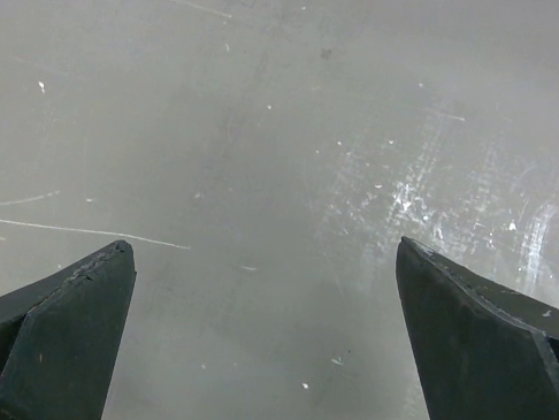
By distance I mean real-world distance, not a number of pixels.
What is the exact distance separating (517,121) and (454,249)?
2.63 inches

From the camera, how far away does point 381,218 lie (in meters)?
0.202

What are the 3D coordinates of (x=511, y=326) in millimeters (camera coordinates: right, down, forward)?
(41, 21, 82)

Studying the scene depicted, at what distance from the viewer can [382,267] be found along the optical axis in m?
0.197

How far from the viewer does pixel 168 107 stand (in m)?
0.220

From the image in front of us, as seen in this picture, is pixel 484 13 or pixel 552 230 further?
pixel 484 13

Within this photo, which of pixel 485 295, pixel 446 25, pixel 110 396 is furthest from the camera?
pixel 446 25

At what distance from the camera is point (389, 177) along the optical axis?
20.5cm

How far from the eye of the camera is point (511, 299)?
9.6 centimetres

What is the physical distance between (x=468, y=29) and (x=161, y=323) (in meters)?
0.201

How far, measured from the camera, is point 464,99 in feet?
0.692

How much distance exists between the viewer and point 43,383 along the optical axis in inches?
3.52

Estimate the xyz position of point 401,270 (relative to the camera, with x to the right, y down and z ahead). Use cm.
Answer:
(3.9, 1.9, 14.6)

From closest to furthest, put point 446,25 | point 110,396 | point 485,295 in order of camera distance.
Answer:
point 485,295 → point 110,396 → point 446,25

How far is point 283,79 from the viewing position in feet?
0.719

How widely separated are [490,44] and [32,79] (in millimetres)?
234

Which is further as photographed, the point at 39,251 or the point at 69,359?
the point at 39,251

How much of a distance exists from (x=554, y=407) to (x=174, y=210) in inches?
6.63

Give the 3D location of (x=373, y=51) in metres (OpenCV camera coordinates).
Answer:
(0.046, -0.078, 0.219)

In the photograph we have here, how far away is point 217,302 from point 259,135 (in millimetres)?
80

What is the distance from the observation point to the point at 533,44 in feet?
0.704

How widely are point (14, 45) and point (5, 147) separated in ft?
0.197

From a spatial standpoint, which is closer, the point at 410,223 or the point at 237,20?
the point at 410,223
